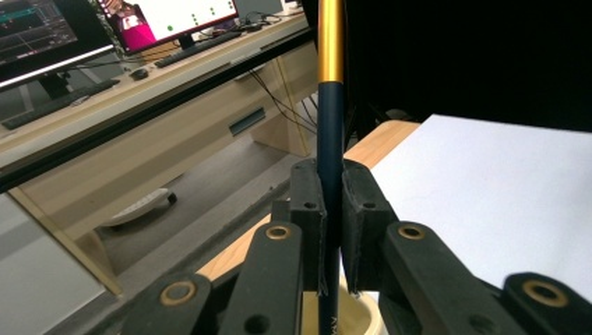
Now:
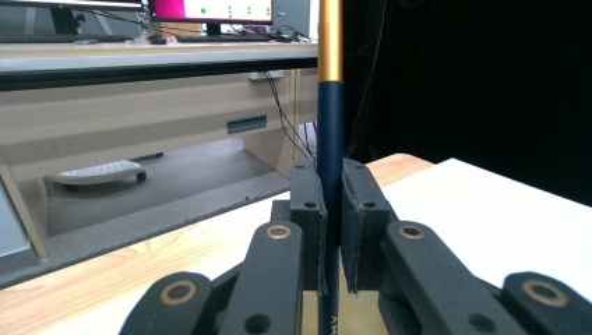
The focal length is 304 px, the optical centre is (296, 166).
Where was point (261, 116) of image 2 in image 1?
[258, 109]
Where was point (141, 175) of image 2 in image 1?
[172, 197]
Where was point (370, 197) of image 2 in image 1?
on the gripper
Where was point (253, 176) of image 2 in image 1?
[270, 165]
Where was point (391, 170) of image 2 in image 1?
[380, 144]
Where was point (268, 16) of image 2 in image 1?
[232, 9]
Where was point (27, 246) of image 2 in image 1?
[102, 289]
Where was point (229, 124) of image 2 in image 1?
[232, 128]
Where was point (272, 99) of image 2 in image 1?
[262, 90]
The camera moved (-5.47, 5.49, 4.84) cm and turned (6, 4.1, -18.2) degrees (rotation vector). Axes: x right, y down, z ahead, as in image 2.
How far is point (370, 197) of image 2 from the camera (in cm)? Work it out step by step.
In image 1: it moves with the camera, so can't triangulate
Estimated depth ≈ 8.2 cm
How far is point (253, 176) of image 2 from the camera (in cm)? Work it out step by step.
In image 1: (270, 165)
Lens distortion: small
Without the rotation = (270, 165) rotated by (-6, -4.1, 18.2) degrees = (245, 185)
Parallax in y = 185 - 176 = 9 px, too small to triangulate
Estimated depth ≈ 178.2 cm
